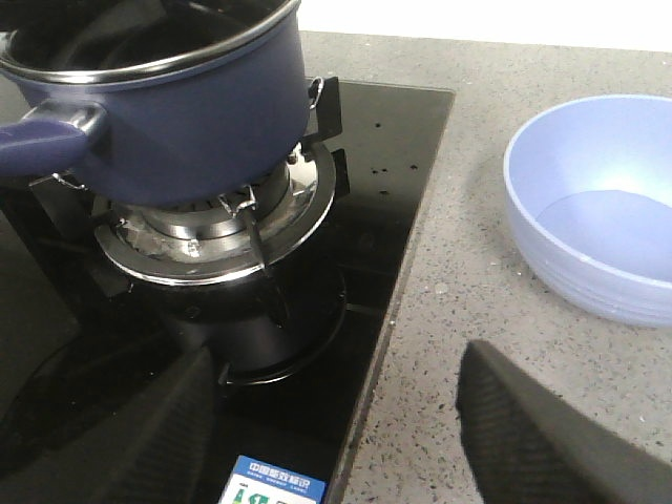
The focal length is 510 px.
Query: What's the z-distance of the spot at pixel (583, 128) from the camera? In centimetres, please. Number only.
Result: 31.6
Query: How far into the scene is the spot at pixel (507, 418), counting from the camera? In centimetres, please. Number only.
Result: 8.8
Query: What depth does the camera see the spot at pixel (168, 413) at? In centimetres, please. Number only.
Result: 8.6
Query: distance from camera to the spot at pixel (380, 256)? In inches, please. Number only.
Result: 13.2
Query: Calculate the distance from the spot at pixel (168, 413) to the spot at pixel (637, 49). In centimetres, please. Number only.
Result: 55.1
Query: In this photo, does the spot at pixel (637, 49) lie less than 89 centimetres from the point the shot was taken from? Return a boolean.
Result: true
